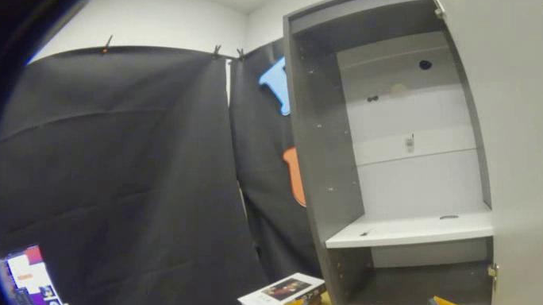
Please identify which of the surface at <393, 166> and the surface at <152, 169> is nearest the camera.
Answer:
The closer one is the surface at <393, 166>.
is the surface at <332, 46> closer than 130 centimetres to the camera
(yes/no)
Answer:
Yes.
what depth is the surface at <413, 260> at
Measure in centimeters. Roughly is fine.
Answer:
It's about 53 centimetres away.
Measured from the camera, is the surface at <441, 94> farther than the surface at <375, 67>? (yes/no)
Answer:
No.
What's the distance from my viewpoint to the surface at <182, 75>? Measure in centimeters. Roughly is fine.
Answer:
The depth is 107 centimetres.
